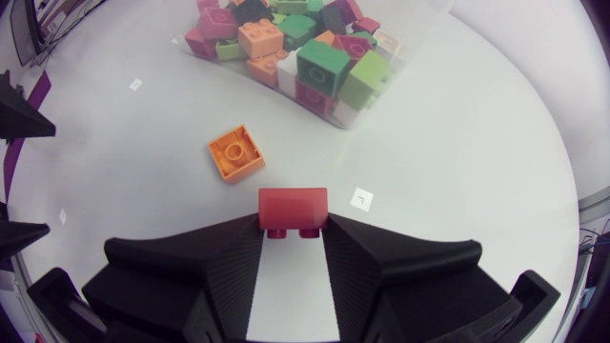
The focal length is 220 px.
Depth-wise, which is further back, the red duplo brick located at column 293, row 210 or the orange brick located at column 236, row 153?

I'd go with the orange brick.

